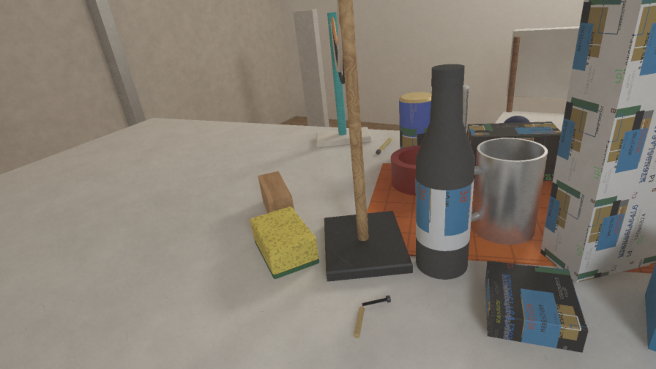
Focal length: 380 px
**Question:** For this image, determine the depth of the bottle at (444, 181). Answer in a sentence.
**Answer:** The picture puts the bottle at (444, 181) at a depth of 38.2 cm.

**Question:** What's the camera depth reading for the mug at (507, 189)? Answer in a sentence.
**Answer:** Relative to the camera, the mug at (507, 189) sits at a depth of 45.0 cm.

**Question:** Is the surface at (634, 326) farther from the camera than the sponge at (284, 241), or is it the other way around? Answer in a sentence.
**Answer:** For the surface at (634, 326) versus the sponge at (284, 241), the deeper object is the sponge at (284, 241).

